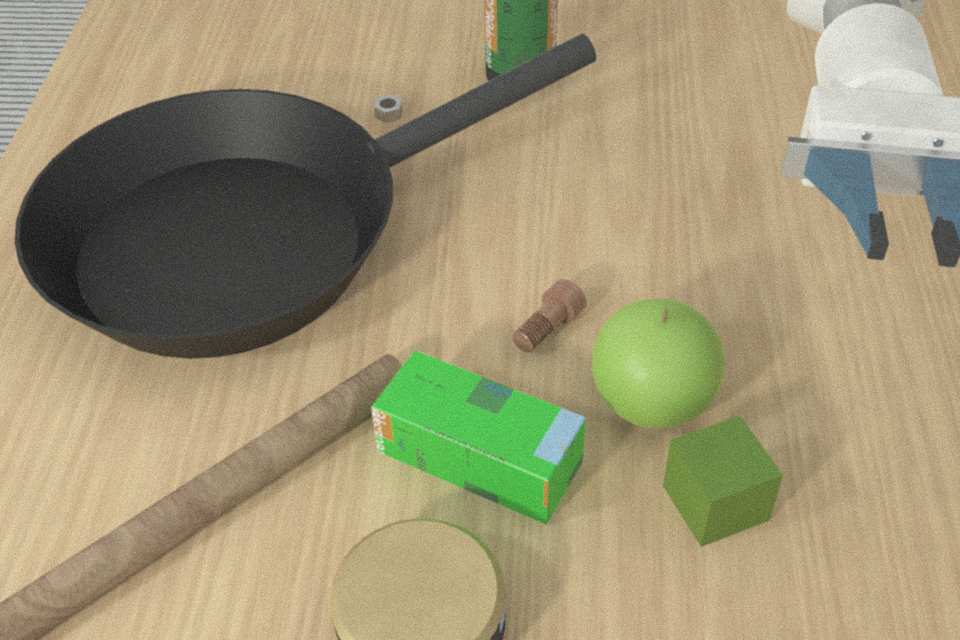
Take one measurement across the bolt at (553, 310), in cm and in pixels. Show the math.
Physical span ≈ 5.5 cm
Edge pixels: (518, 347), (578, 286)
Span in the image = √((578 − 518)² + (347 − 286)²) = 86 px
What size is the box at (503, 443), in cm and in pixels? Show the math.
Physical span ≈ 11.3 cm
Edge pixels: (383, 391), (574, 474)
Span in the image = √((574 − 383)² + (474 − 391)²) = 208 px
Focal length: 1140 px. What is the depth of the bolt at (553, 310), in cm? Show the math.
Distance = focal length × physical span / span in the image = 1140 × 5.5 / 86 = 72.9 cm
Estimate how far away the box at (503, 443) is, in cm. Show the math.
Distance = focal length × physical span / span in the image = 1140 × 11.3 / 208 = 61.9 cm
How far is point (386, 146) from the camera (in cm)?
76.5
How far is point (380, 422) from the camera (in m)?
0.623
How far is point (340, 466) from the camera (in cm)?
64.1
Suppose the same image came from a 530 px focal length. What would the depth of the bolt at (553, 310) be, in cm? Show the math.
Distance = focal length × physical span / span in the image = 530 × 5.5 / 86 = 33.9 cm
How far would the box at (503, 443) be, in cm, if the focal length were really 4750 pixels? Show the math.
Distance = focal length × physical span / span in the image = 4750 × 11.3 / 208 = 258.1 cm
